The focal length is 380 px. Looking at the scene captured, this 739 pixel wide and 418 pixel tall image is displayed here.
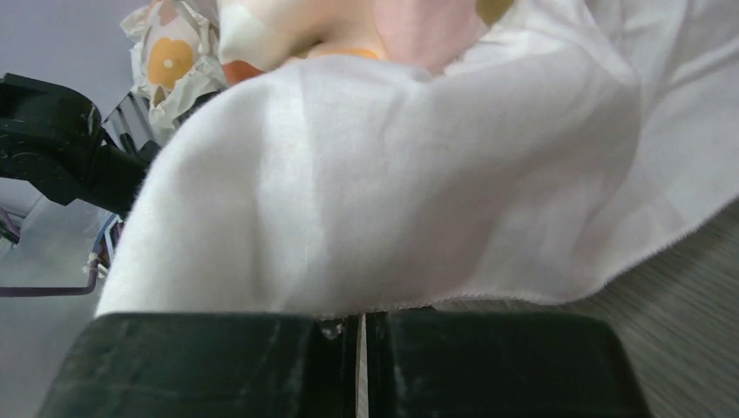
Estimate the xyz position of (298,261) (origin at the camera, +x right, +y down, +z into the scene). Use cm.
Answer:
(-1.5, 1.0, 7.6)

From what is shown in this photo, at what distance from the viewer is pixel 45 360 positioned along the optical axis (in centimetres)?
39.9

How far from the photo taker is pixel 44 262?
0.51 meters

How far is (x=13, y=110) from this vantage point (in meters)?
0.30

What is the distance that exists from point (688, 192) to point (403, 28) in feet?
0.52

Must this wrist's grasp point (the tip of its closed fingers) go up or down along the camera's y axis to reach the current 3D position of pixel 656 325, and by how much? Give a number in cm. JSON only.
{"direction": "down", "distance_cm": 3.2}

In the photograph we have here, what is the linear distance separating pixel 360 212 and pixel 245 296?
0.03 m

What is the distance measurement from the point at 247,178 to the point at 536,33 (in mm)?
83

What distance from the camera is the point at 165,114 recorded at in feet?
1.47

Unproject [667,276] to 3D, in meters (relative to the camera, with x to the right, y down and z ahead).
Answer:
(0.130, 0.029, 0.164)

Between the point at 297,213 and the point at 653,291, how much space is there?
6.63 inches

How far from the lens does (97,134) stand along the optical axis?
13.89 inches

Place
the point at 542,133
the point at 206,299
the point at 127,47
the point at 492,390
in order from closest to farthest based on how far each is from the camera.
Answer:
the point at 492,390 → the point at 206,299 → the point at 542,133 → the point at 127,47

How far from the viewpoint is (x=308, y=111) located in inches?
3.10

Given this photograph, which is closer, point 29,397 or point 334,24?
point 334,24

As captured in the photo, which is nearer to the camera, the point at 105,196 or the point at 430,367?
the point at 430,367

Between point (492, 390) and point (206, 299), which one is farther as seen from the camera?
point (206, 299)

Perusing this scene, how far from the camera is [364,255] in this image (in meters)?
0.08

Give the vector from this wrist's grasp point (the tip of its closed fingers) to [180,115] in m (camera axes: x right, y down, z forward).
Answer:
(-0.221, -0.128, 0.289)

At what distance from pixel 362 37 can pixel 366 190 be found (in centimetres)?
5.7

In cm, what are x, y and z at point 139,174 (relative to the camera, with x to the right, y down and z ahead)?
(-24.1, -3.7, 38.9)

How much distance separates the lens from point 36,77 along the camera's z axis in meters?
0.55

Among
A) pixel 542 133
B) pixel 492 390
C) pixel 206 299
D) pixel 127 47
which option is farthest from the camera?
pixel 127 47

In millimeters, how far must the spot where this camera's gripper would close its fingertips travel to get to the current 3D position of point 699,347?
140

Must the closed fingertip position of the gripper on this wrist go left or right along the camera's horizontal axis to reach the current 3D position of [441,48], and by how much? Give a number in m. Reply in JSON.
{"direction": "right", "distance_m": 0.022}

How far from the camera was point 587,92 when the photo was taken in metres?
0.09
